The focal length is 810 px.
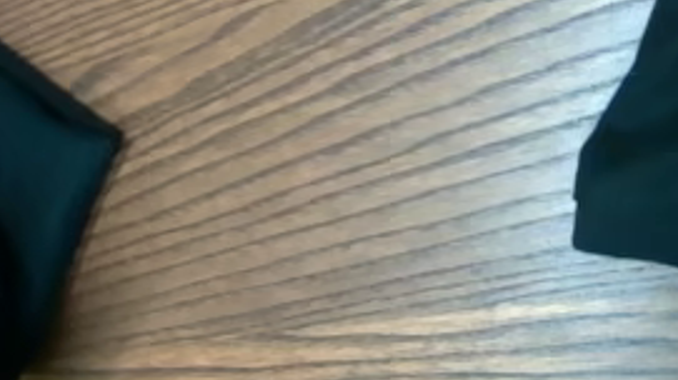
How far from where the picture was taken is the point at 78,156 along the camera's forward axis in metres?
0.34

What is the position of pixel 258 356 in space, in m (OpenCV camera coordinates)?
(-0.030, 0.064, 0.314)

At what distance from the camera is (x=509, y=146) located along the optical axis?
258 mm

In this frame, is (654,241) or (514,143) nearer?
(654,241)

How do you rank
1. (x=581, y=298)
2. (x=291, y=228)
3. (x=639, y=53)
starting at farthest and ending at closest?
(x=291, y=228)
(x=581, y=298)
(x=639, y=53)

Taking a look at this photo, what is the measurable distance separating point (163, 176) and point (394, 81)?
108 millimetres

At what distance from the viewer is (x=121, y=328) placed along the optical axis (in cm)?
34.9

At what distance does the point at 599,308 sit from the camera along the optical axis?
24.8 centimetres

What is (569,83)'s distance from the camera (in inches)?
9.74

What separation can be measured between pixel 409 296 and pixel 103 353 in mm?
150

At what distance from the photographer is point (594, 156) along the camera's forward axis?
9.38 inches

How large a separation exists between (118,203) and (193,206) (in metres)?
0.04

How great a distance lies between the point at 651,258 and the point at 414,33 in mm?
105

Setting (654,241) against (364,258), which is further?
(364,258)

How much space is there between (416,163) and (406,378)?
76 mm

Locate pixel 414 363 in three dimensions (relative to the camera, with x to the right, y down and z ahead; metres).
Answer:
(0.027, 0.061, 0.282)

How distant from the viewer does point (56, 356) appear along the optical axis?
0.37m

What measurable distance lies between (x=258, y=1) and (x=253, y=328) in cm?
12.3

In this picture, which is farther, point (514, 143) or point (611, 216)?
point (514, 143)

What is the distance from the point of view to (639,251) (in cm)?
23.6

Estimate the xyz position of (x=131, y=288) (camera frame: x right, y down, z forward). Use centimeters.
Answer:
(-8.6, 4.1, 34.3)

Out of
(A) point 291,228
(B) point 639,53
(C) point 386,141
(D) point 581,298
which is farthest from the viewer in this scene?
(A) point 291,228

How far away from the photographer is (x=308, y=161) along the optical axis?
11.64 inches
